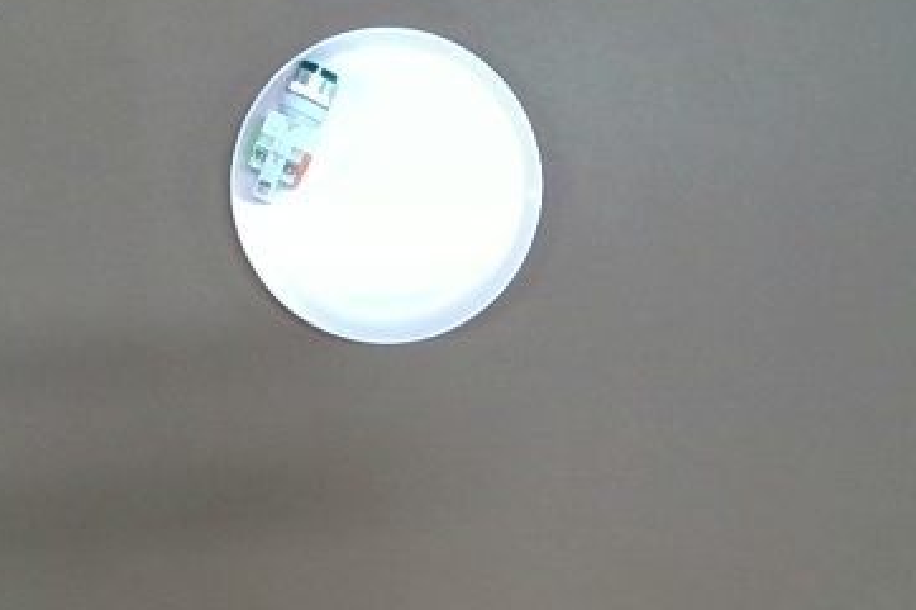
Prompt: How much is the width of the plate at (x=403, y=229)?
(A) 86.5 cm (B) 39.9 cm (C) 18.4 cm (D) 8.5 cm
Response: C

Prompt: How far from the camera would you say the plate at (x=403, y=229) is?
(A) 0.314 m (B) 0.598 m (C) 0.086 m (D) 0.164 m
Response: B

